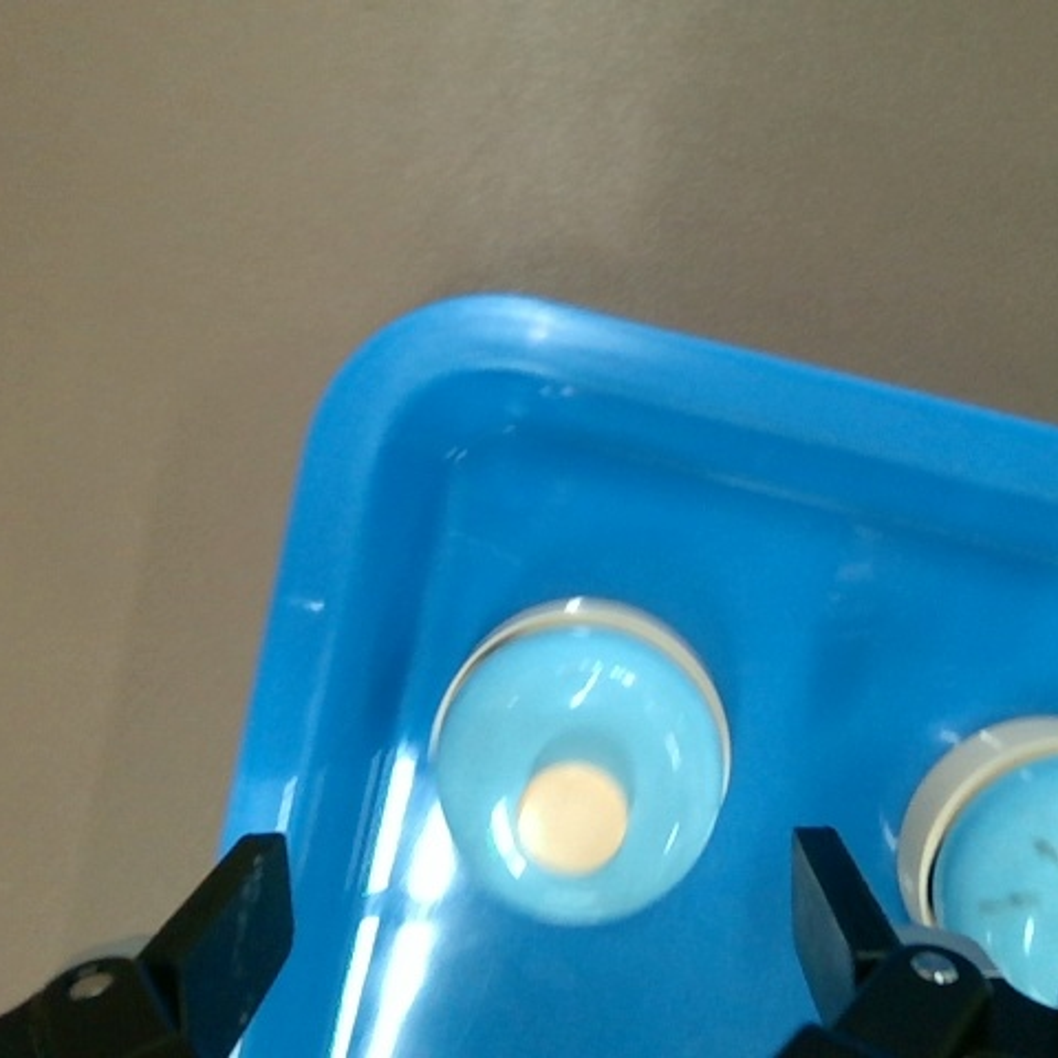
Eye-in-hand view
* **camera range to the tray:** 16 centimeters
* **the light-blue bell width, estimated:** 6 centimeters
